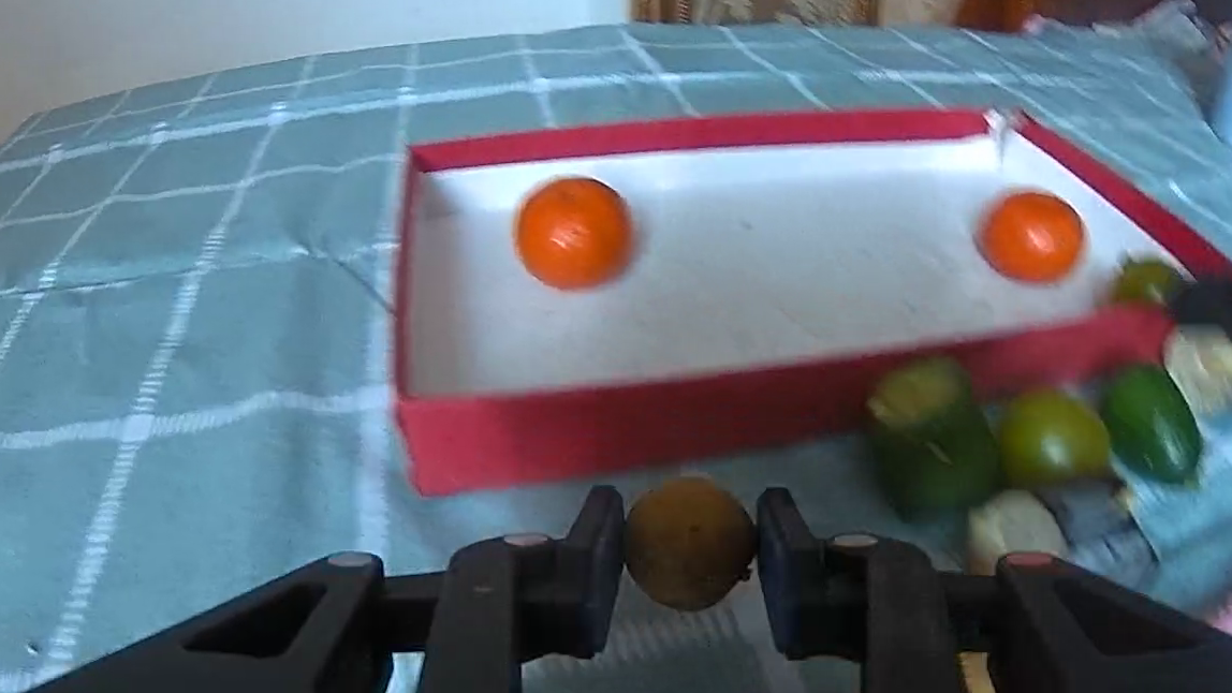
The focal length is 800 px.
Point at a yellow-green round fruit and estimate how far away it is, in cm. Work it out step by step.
Location: (688, 529)
Edges: (640, 588), (732, 496)
Apparent size = sqrt((732 - 640)^2 + (588 - 496)^2) = 130 px
Physical size ≈ 2.2 cm
Distance from the camera = focal length * physical size / apparent size = 800 * 2.2 / 130 = 13.5 cm
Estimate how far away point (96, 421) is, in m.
0.218
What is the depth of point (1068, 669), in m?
0.067
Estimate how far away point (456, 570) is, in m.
0.090
